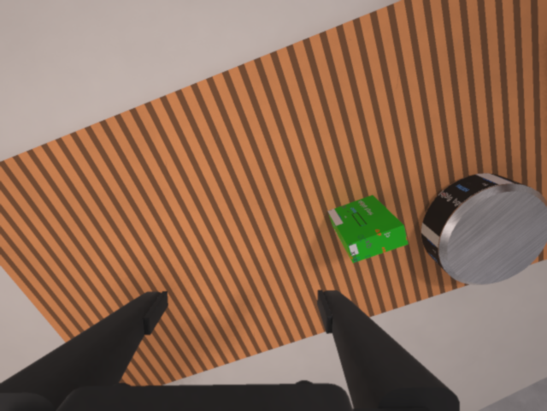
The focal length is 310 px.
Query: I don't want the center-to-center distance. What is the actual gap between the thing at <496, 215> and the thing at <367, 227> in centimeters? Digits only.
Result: 3.9
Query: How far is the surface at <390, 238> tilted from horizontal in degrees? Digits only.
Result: 0
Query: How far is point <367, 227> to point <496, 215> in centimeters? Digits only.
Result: 9.7
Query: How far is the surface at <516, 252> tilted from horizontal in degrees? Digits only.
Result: 0
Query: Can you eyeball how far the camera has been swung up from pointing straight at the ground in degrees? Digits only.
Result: 22
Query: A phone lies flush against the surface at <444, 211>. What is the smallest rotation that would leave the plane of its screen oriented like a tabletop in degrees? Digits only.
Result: 90
